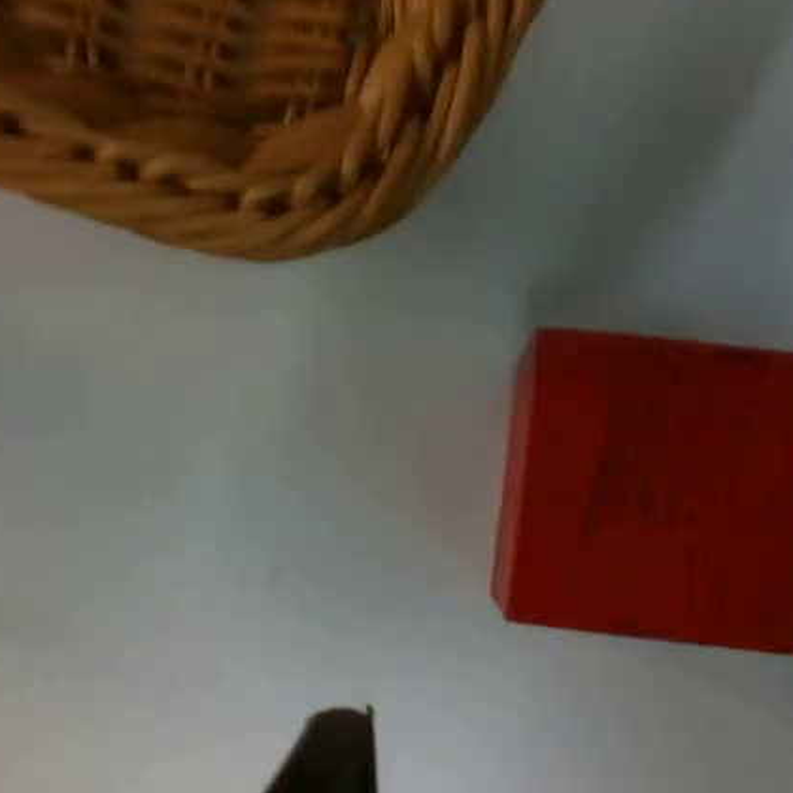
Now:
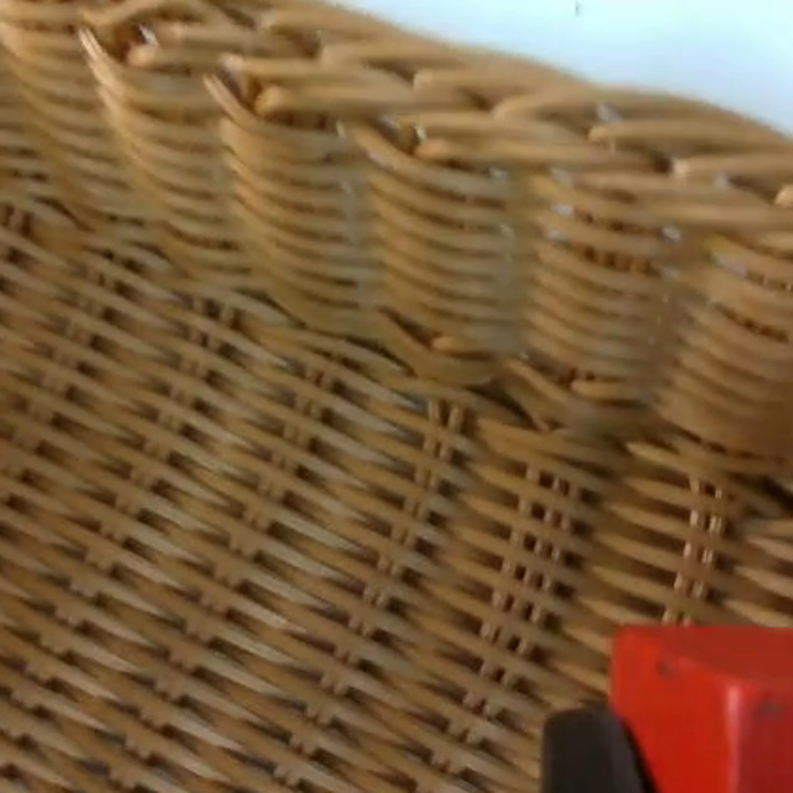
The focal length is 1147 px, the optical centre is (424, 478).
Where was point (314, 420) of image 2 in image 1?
out of view
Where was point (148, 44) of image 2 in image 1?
out of view
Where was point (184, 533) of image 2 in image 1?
out of view
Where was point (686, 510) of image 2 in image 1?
out of view
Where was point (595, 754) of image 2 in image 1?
on the gripper
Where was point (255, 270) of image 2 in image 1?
out of view
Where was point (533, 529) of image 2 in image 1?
out of view
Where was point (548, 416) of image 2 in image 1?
out of view
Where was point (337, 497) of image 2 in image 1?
out of view
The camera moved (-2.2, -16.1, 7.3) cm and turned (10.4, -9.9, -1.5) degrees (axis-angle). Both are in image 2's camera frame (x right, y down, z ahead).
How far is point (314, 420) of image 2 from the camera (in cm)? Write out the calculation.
Same point in image 1: out of view, so can't triangulate
Depth ≈ 20.3 cm
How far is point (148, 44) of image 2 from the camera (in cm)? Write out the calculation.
Same point in image 1: out of view, so can't triangulate
Depth ≈ 17.0 cm
